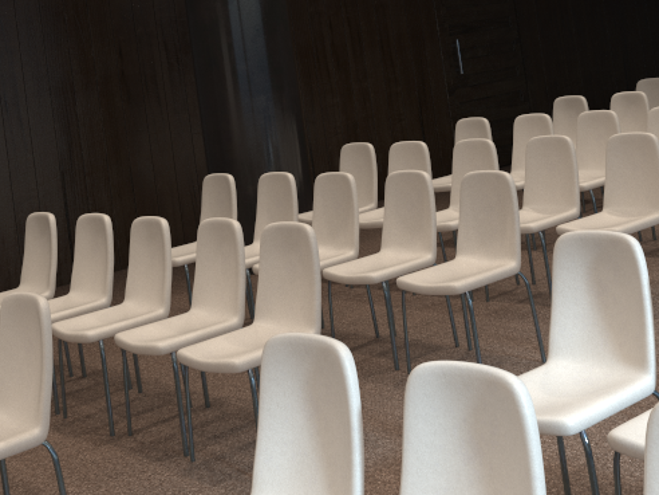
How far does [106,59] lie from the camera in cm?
998

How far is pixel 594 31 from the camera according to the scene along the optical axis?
14.0 metres

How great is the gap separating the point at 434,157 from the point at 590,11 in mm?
3195

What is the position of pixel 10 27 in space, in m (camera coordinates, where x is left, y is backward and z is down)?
(2.59, -9.43, -1.75)

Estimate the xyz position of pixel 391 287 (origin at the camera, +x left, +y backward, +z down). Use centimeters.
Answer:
(-41, -792, 25)

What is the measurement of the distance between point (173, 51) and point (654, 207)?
17.2 ft

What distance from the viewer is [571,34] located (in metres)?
13.7

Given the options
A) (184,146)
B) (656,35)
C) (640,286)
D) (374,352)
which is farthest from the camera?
(656,35)

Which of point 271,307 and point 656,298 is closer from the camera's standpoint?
point 271,307

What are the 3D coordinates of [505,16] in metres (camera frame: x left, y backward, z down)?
(-2.00, -13.10, -2.57)

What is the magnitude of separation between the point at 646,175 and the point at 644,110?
9.78ft

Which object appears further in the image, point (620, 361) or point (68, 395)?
point (68, 395)

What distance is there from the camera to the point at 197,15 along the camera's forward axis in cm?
888

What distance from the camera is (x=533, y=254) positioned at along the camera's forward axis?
8272mm

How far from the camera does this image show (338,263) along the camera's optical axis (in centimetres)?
659

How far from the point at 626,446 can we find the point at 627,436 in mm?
25

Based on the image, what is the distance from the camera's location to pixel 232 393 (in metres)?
6.11

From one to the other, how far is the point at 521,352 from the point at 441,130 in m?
6.67

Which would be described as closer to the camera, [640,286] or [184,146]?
[640,286]

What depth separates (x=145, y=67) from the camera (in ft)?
33.5

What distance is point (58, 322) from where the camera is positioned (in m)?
6.01

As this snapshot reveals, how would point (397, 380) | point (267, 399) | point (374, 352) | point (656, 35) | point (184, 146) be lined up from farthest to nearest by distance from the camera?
point (656, 35)
point (184, 146)
point (374, 352)
point (397, 380)
point (267, 399)

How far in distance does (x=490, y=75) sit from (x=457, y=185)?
5.60m
